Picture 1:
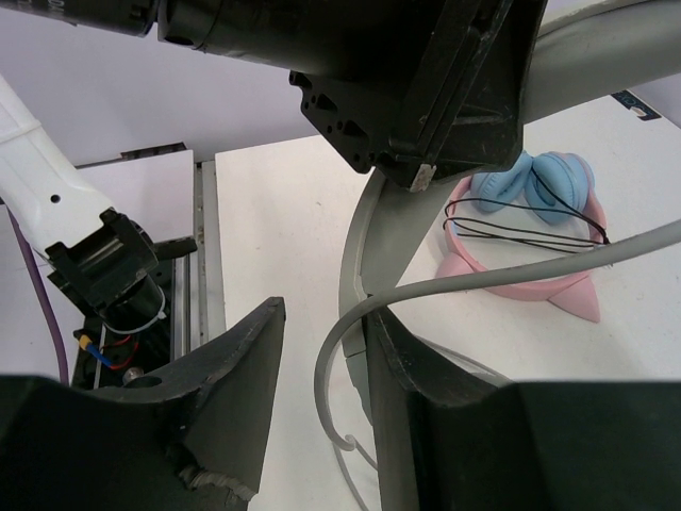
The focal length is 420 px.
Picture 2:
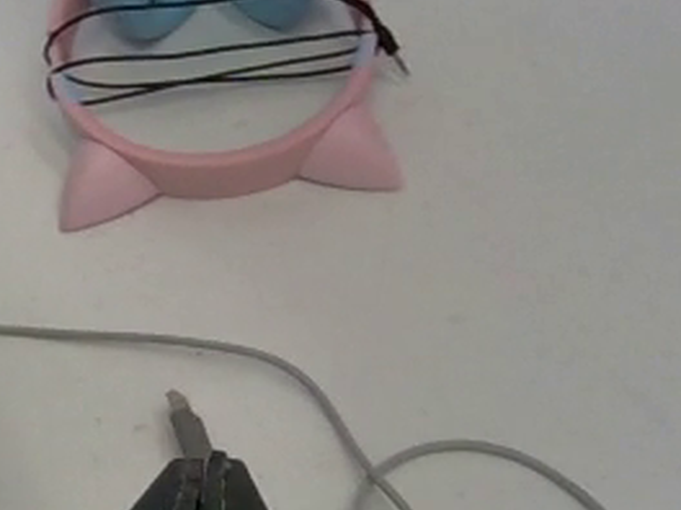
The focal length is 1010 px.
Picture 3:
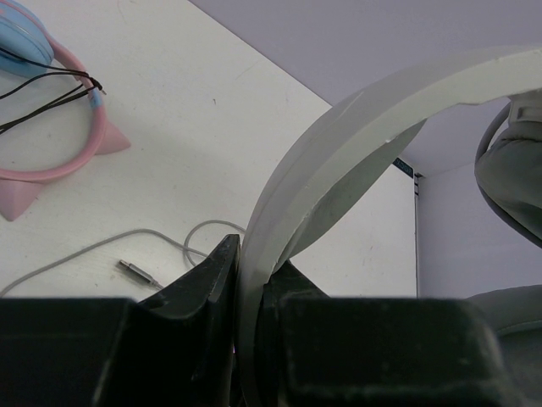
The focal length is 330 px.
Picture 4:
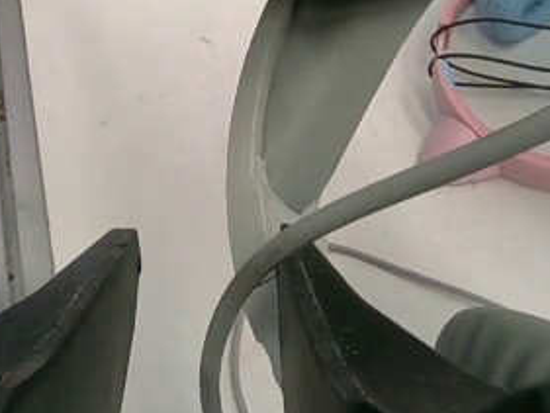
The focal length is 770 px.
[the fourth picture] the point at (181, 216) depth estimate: 0.48 meters
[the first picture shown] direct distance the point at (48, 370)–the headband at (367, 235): 0.43 meters
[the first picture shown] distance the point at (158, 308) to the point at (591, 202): 0.49 meters
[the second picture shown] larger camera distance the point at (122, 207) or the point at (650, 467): the point at (122, 207)
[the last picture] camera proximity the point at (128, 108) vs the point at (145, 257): the point at (145, 257)
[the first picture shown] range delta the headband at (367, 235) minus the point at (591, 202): -0.31 meters
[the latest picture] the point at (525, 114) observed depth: 0.52 meters
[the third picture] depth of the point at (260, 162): 0.60 meters
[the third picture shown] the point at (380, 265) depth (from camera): 0.72 meters
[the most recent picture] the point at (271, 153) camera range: 0.18 meters
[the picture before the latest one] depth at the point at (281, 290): 0.09 meters
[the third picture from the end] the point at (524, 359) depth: 0.45 meters
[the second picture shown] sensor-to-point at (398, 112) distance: 0.56 meters
